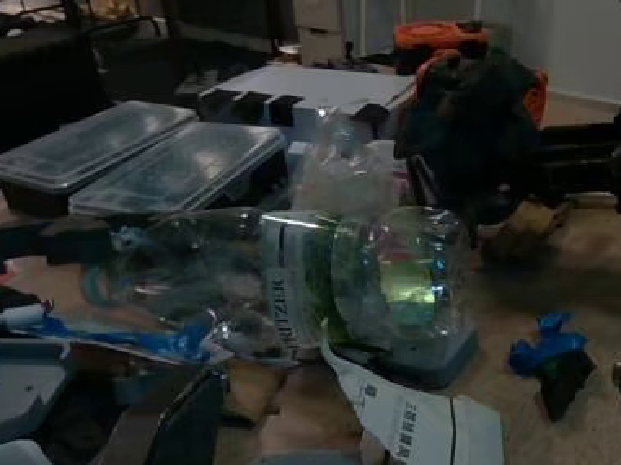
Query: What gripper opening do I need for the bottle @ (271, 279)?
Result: roughly 7.2 centimeters
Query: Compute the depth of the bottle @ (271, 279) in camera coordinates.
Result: roughly 32.8 centimeters
